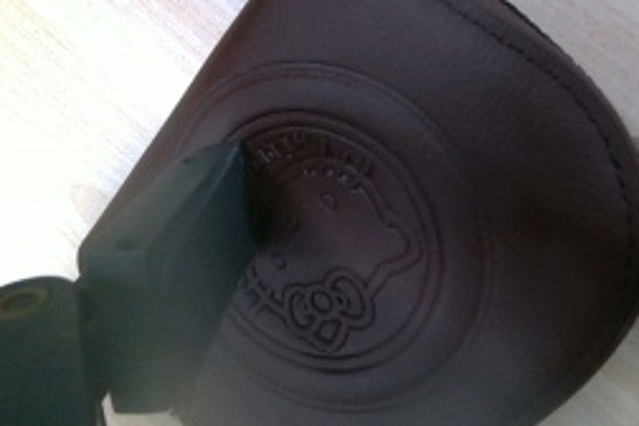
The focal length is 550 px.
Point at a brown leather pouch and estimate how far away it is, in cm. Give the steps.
Position in the image: (439, 292)
Edge pixels: (183, 99), (584, 380)
Span in pixels = √((584 - 183)² + (380 - 99)²) = 490 px
True span ≈ 7.4 cm
Depth = focal length × true span / span in pixels = 550 × 7.4 / 490 = 8.3 cm
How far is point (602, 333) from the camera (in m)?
0.074
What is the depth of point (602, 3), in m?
0.098
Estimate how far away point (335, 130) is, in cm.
7.9
